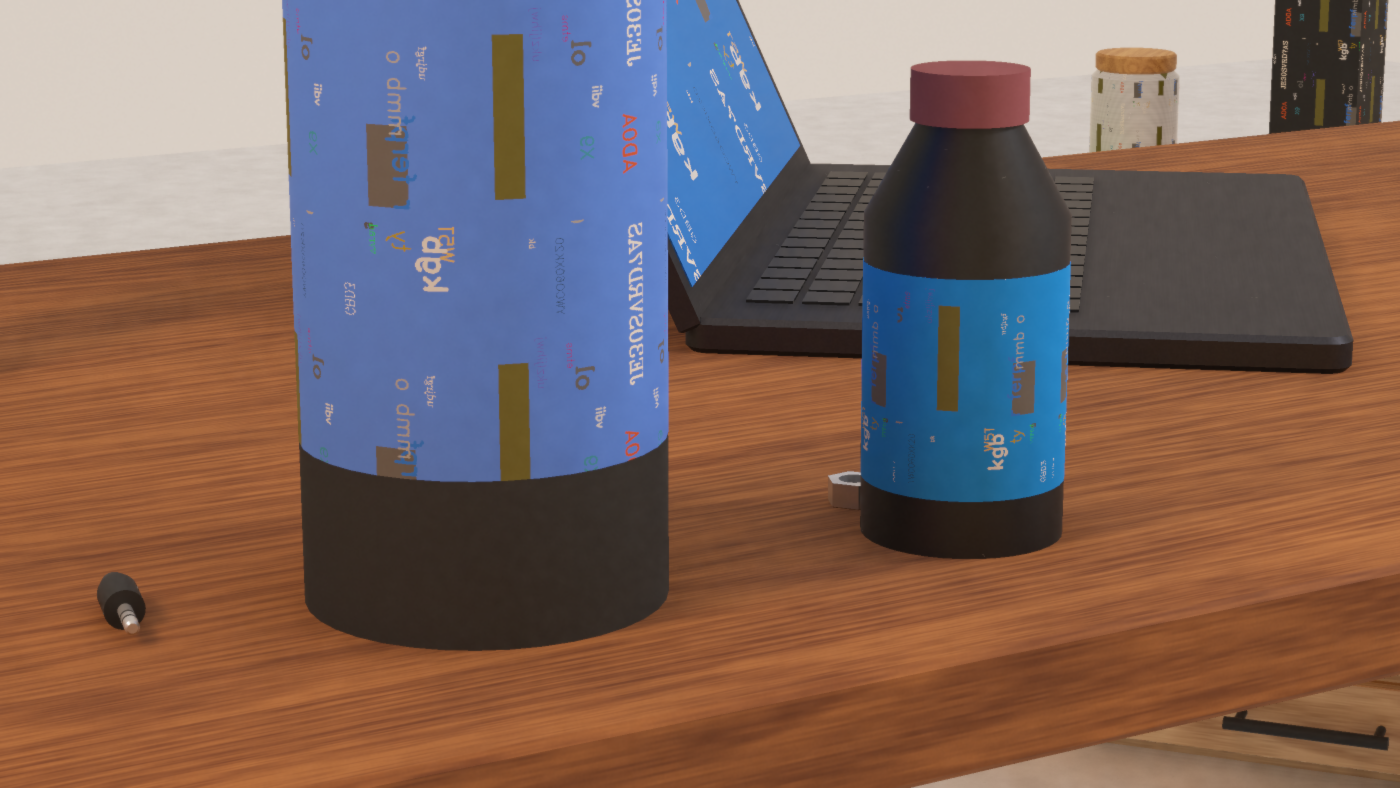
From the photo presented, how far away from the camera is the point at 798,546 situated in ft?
2.375

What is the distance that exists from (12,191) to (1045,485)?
4603 mm

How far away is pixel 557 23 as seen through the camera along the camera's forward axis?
0.617 metres

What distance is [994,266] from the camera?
0.695m

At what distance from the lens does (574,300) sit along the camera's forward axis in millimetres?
633

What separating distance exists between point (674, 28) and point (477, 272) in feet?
1.510

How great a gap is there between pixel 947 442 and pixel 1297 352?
0.772 ft

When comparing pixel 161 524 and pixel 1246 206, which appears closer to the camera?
pixel 161 524

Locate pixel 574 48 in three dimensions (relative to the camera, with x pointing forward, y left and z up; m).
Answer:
(0.620, 0.027, 0.075)

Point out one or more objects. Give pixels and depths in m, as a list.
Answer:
- bottle [965, 326]: 0.698 m

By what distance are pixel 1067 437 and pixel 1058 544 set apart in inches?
4.23

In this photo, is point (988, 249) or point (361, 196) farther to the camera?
point (988, 249)

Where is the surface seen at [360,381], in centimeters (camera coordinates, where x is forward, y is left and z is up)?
(63.8, 7.6, 0.3)

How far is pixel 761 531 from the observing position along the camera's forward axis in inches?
29.00

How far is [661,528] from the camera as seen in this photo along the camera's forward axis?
0.673 m

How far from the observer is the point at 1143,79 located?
2.415 m

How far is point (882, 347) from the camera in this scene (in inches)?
28.02

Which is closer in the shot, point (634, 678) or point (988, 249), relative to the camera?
point (634, 678)
